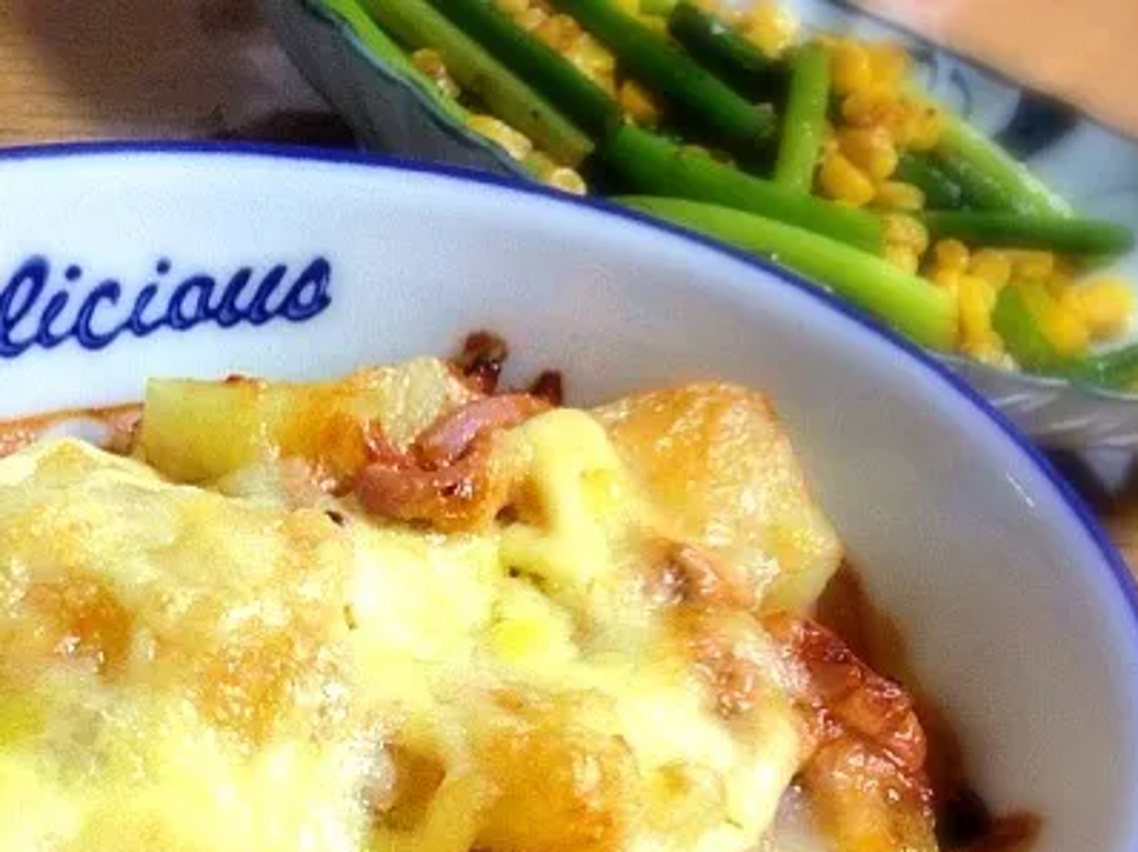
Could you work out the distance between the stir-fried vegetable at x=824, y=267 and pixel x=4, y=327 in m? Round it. 0.13m
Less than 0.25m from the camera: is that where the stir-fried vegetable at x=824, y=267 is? no
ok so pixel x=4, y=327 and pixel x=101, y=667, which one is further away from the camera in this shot pixel x=4, y=327
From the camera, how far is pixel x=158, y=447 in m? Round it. 0.31m
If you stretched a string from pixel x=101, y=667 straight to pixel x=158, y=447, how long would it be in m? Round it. 0.05m
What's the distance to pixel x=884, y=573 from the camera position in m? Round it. 0.30m
